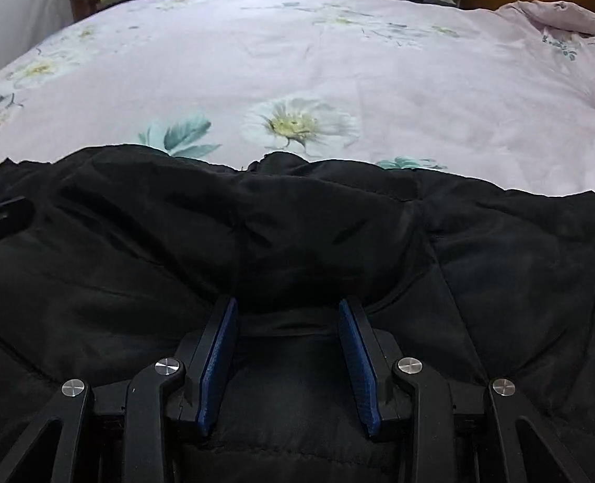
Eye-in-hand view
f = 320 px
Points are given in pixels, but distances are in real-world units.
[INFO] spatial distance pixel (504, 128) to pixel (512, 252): 24.3 cm
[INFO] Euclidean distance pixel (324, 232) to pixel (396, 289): 3.7 cm
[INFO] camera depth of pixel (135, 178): 12.0 cm
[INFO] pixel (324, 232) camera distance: 11.9 cm
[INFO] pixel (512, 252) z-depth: 11.7 cm
